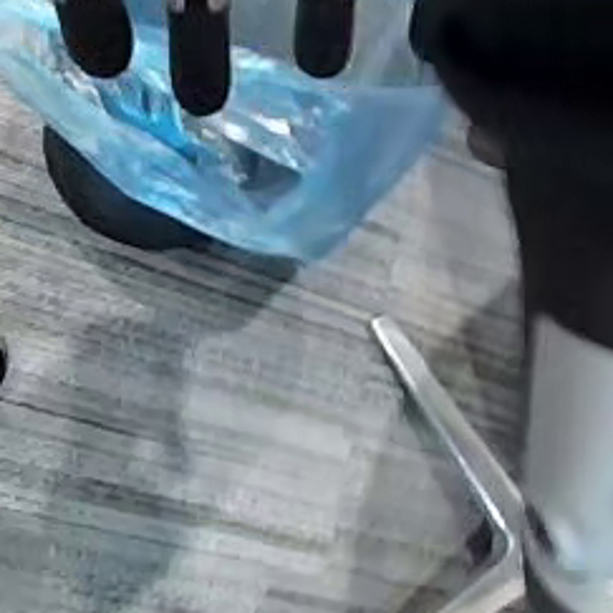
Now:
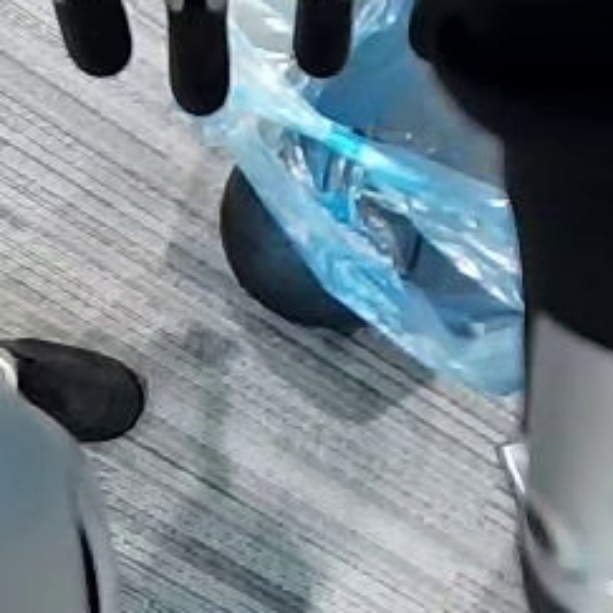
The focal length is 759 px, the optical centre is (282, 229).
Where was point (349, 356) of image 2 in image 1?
[209, 271]
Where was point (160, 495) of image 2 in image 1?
[43, 446]
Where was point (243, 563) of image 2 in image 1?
[143, 489]
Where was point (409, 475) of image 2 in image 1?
[289, 368]
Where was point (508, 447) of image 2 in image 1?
[376, 322]
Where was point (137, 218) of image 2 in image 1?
out of view
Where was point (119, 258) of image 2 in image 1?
out of view
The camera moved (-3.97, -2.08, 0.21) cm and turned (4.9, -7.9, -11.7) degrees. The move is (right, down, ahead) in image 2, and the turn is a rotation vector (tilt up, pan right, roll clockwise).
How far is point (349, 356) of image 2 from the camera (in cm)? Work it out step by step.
In image 1: (209, 271)
Lens distortion: small
Corrected for the turn = (209, 271) rotated by (-4.9, 7.9, 11.7) degrees = (299, 331)
Disparity in x = 299 - 349 = -50 px
Pixels from centre = 299 - 282 = 17 px
Depth = (focal length * move right - pixels from centre * move ahead) / disparity = (759 * (-3.97) - 17 * 0.21) / (-50) = (-3013.23 - 3.57) / (-50) = -3016.8 / (-50) = 60.3 cm
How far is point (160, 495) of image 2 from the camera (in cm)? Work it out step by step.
In image 1: (43, 446)
Lens distortion: small
Corrected for the turn = (43, 446) rotated by (-4.9, 7.9, 11.7) degrees = (104, 466)
Disparity in x = 104 - 160 = -56 px
Pixels from centre = 104 - 282 = -178 px
Depth = (focal length * move right - pixels from centre * move ahead) / disparity = (759 * (-3.97) - (-178) * 0.21) / (-56) = (-3013.23 - (-37.38)) / (-56) = -2975.85 / (-56) = 53.1 cm
